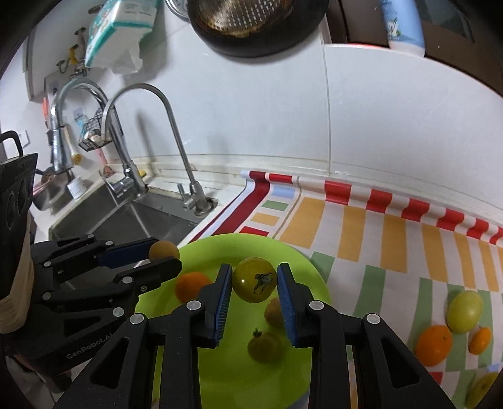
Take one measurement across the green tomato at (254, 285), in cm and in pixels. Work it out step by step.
Real size ≈ 3.0 cm
Edges: (253, 256), (255, 303)
Size in pixels = √((255 - 253)² + (303 - 256)²) = 47 px
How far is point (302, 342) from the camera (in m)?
0.065
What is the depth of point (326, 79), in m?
0.203
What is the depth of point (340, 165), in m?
0.279
